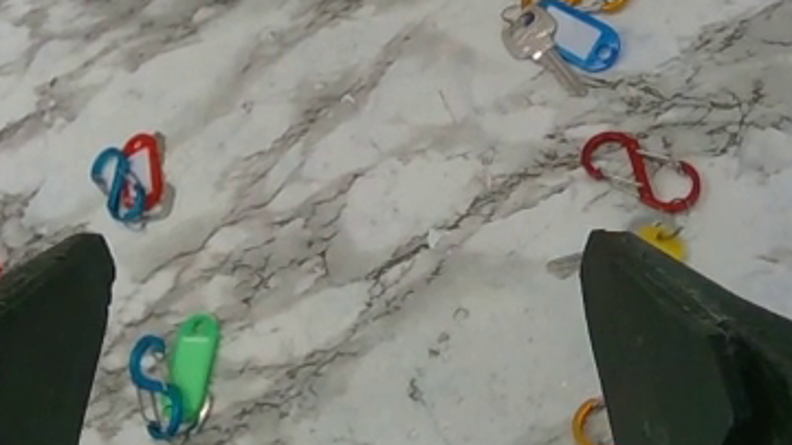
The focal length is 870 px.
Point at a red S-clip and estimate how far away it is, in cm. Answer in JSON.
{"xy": [603, 139], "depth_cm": 36.3}
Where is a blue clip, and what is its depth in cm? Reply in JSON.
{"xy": [148, 346], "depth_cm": 40.5}
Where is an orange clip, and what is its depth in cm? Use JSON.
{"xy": [579, 426], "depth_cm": 31.7}
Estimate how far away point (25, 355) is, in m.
0.112
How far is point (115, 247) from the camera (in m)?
0.442
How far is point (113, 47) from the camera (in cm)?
51.3
